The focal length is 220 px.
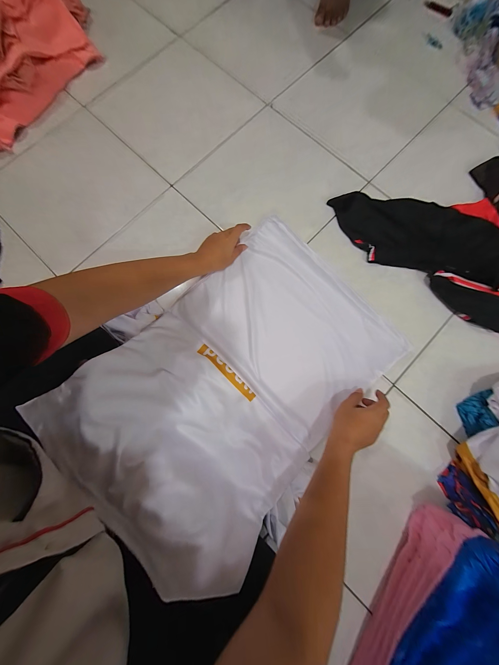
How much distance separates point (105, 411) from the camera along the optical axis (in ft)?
1.232

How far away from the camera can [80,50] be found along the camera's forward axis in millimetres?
681

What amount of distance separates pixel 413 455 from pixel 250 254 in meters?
0.624

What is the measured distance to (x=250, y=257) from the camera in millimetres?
574

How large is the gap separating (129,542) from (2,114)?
114.1 cm

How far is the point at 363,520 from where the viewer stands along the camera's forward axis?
1.735ft

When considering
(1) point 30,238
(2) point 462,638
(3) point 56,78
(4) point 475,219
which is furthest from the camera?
(3) point 56,78

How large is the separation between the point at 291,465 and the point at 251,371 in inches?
8.67

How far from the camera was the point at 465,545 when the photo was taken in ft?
1.235

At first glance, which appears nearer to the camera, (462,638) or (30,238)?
(462,638)

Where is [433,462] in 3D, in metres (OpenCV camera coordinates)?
(0.427, 0.300, 0.511)

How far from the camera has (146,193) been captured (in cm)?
63.7

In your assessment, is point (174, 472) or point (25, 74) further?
point (25, 74)

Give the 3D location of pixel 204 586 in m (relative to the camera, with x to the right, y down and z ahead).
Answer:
(-0.066, 0.371, 0.322)

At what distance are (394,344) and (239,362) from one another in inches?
14.90

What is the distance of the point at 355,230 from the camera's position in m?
0.611

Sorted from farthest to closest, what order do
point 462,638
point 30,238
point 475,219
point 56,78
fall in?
point 56,78, point 30,238, point 475,219, point 462,638

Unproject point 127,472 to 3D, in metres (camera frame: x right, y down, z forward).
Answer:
(-0.218, 0.250, 0.393)

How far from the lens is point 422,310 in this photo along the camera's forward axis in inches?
22.22

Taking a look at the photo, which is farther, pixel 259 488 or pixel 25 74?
pixel 25 74

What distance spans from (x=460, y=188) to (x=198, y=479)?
1018 mm

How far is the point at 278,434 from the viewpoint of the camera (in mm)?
500
